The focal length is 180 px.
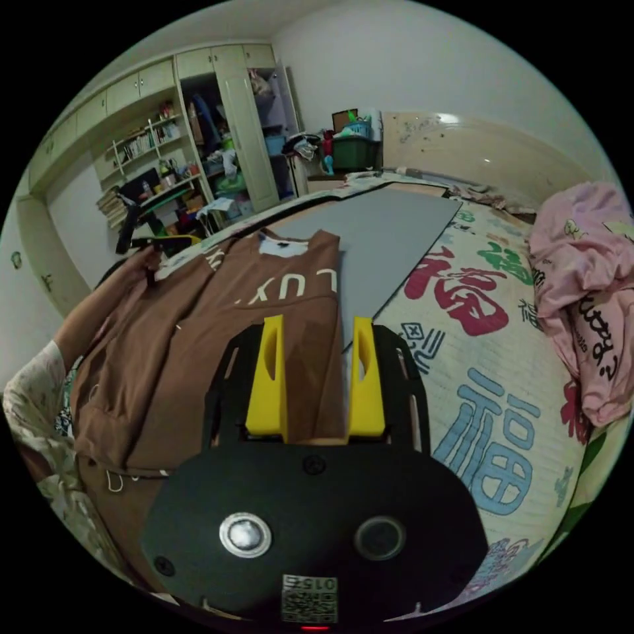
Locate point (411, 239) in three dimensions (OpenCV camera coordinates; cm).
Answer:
(30.7, -25.8, 50.2)

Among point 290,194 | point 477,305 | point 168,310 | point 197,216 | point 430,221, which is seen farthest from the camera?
point 290,194

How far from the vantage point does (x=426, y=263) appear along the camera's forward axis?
405 mm

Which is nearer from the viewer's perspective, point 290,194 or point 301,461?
point 301,461

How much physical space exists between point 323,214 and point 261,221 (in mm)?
331

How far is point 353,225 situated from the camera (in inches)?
24.85

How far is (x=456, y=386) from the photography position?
202 mm

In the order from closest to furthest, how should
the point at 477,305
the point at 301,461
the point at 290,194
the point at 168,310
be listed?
1. the point at 301,461
2. the point at 477,305
3. the point at 168,310
4. the point at 290,194

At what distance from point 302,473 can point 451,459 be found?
8.91 inches

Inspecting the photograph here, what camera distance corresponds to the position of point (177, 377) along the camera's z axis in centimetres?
27.7

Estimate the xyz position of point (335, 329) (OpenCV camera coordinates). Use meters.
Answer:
(0.035, 0.013, 0.296)

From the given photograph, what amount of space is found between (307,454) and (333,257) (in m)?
0.420

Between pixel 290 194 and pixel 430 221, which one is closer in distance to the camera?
pixel 430 221

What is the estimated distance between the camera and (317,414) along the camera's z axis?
21.5 centimetres

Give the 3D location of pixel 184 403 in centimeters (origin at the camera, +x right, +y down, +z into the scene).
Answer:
(-21.2, 13.4, 24.0)

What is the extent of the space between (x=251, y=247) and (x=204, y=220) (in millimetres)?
2619

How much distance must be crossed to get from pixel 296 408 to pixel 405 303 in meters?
0.262

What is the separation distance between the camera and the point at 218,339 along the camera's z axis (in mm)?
329

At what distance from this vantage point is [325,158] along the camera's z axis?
74.14 inches

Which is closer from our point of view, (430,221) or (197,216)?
(430,221)

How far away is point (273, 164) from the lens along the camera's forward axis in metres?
2.785

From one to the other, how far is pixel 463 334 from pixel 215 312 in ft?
1.635

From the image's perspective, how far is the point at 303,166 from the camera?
2.250 m
